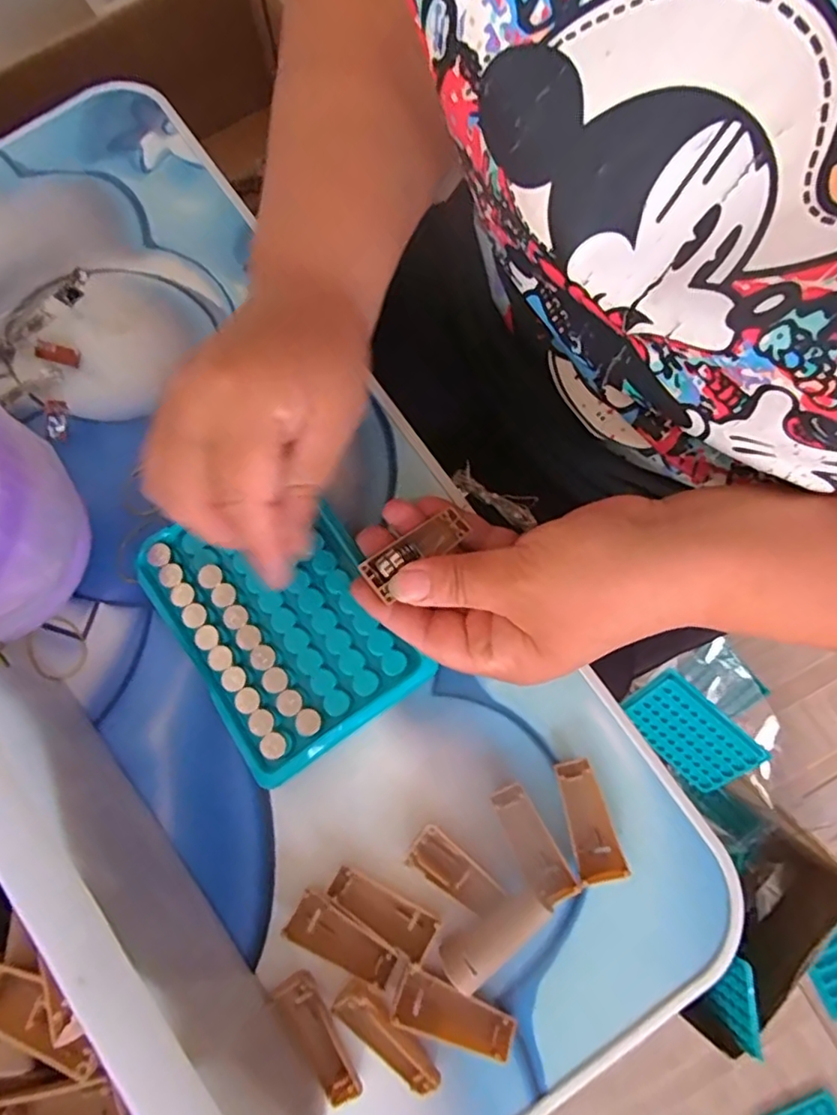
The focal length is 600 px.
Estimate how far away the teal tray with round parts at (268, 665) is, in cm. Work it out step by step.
Edges: (168, 526), (320, 756)
Real size ≈ 13.2 cm
Size in pixels = √((320 − 168)² + (756 − 526)²) = 276 px
Depth = focal length × real size ÷ size in pixels = 600 × 13.2 ÷ 276 = 28.7 cm
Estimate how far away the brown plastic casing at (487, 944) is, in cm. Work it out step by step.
Edges: (447, 979), (534, 895)
Real size ≈ 5.2 cm
Size in pixels = √((534 − 447)² + (979 − 895)²) = 121 px
Depth = focal length × real size ÷ size in pixels = 600 × 5.2 ÷ 121 = 25.8 cm
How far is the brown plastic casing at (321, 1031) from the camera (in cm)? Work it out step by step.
Edges: (286, 978), (348, 1102)
Real size ≈ 5.8 cm
Size in pixels = √((348 − 286)² + (1102 − 978)²) = 139 px
Depth = focal length × real size ÷ size in pixels = 600 × 5.8 ÷ 139 = 25.0 cm
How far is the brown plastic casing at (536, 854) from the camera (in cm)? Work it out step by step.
Edges: (498, 789), (562, 901)
Real size ≈ 5.6 cm
Size in pixels = √((562 − 498)² + (901 − 789)²) = 129 px
Depth = focal length × real size ÷ size in pixels = 600 × 5.6 ÷ 129 = 26.0 cm
